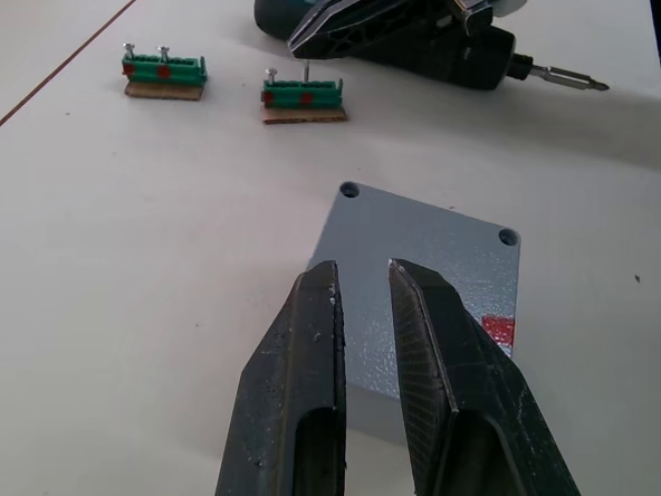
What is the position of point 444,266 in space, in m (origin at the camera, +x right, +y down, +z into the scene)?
(0.041, 0.007, 0.158)

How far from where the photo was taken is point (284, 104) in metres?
0.258

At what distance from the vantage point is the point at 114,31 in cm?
29.9

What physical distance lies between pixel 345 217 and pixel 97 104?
18.9cm

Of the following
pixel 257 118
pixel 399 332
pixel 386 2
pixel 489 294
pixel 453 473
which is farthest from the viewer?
pixel 257 118

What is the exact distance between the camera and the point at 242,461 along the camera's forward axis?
0.183ft

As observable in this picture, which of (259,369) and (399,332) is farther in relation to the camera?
(399,332)

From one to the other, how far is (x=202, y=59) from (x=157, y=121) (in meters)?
0.045

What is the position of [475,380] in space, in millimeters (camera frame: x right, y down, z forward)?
(21, 19, 63)

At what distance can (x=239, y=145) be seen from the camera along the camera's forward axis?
253 millimetres

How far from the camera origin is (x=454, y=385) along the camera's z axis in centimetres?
6.2

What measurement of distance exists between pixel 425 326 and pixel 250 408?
0.099ft

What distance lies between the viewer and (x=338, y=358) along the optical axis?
6.6cm

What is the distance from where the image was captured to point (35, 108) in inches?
9.85

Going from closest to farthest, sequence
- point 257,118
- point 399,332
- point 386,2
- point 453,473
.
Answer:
1. point 453,473
2. point 399,332
3. point 386,2
4. point 257,118

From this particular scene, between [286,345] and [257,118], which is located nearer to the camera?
[286,345]

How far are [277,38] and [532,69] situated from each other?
0.574ft

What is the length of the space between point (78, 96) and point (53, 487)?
0.214m

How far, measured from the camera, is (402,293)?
88mm

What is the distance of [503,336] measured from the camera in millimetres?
145

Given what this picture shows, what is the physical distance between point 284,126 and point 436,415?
226mm

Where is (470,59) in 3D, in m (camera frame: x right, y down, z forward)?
(0.086, -0.115, 0.266)

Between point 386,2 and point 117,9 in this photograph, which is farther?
point 117,9
